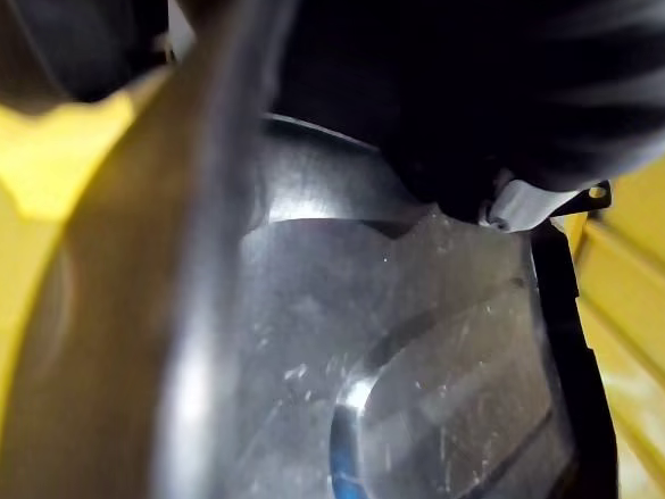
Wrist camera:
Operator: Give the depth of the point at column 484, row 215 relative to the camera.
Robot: 10.0 centimeters
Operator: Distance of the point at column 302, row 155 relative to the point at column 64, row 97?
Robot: 6.5 centimeters
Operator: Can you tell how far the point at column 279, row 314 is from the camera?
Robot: 8.5 centimeters
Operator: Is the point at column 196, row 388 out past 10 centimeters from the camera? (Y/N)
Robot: N
